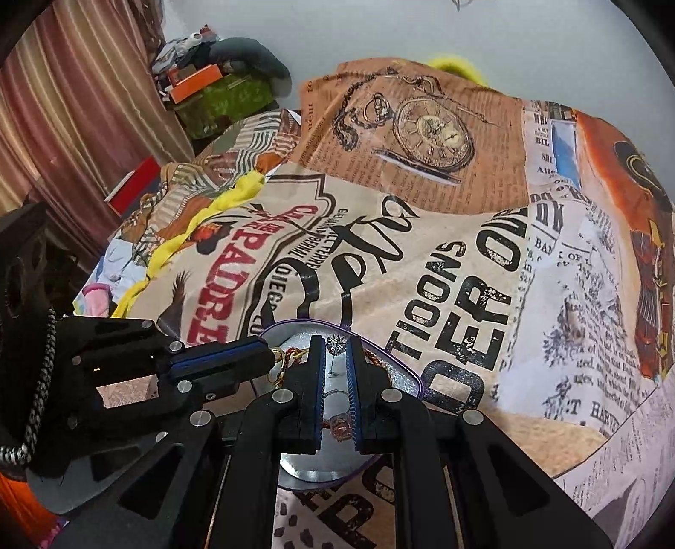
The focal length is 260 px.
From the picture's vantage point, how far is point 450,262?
173mm

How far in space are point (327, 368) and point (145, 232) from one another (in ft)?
2.394

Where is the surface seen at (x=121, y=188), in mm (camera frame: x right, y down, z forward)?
(-867, -356, 756)

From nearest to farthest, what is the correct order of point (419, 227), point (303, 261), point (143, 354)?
point (143, 354) < point (303, 261) < point (419, 227)

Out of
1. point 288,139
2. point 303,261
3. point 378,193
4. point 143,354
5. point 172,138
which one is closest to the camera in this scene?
point 143,354

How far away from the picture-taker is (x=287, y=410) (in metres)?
0.072

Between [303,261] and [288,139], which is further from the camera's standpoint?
[288,139]

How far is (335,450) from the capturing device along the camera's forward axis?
0.113 metres

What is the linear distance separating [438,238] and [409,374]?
15.2 cm

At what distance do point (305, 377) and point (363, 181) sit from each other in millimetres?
291

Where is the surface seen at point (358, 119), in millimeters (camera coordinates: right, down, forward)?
(32, -223, 333)

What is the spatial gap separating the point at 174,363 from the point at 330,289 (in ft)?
0.388

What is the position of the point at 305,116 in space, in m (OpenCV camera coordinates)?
(-0.053, -0.270, 0.390)

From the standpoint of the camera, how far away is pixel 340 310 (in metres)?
0.175

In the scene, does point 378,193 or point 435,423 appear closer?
point 435,423

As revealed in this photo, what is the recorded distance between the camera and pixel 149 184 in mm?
827

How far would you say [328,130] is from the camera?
34.5cm

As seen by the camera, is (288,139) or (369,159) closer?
(369,159)

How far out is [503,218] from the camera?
190 mm

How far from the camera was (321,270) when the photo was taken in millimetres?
205

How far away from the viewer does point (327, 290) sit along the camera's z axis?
0.192 metres

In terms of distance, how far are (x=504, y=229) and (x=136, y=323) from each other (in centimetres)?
26.6

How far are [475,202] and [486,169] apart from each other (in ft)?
0.244
